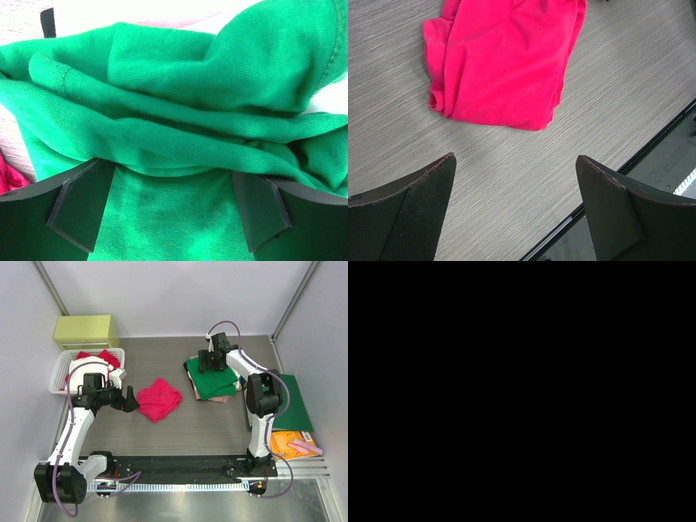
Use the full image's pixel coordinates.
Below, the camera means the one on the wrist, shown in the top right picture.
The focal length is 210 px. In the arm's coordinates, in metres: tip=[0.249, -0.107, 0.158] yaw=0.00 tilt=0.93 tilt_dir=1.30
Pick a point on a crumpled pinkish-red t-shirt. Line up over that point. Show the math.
Crumpled pinkish-red t-shirt: pixel (505, 60)
Going straight down, the gripper lands at: (481, 145)
Error right in the image ≈ 0.019 m
Error up in the image ≈ 0.101 m
Image right, in the arm's axes = (cos(yaw), sin(yaw)) = (cos(0.00), sin(0.00)) = (1.000, 0.000)
Image up, in the arm's axes = (-sin(yaw), cos(yaw)) = (0.000, 1.000)
Move = error right * image right + error up * image up = 0.019 * (1.000, 0.000) + 0.101 * (0.000, 1.000) = (0.019, 0.101) m
New position = tip + move = (0.249, -0.107) + (0.019, 0.101) = (0.268, -0.006) m
Distance to move = sqrt(0.019^2 + 0.101^2) = 0.103 m
Lined up before the move (within 0.02 m)? 0.103 >= 0.02, so no
